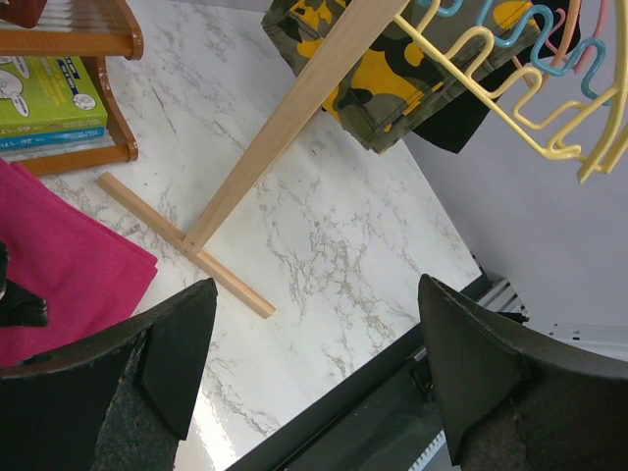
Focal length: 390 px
By how much should the gripper move forward to bring its tips level with the camouflage trousers at x=395, y=87? (Unit: mm) Digits only.
373
what sideways move puts the gripper in line with the camouflage trousers at x=395, y=87? (Unit: mm) Digits only. Positive means right.
+99
